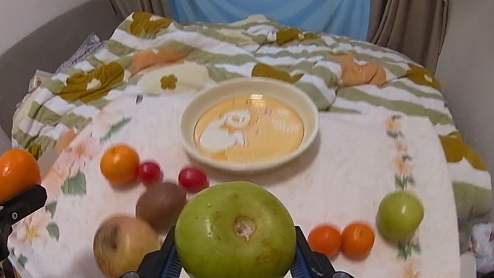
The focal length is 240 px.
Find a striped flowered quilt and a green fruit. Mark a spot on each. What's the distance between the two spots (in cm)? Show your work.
Striped flowered quilt: at (153, 53), depth ≈ 87.7 cm
Green fruit: at (234, 232), depth ≈ 8.5 cm
Difference across the image ≈ 62.8 cm
Depth difference = 87.7 - 8.5 = 79.2 cm
Total distance = √(difference across the image² + depth difference²) = √(62.8² + 79.2²) = 101.1 cm
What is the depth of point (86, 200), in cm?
29.9
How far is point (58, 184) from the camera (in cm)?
32.5
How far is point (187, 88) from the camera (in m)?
0.774
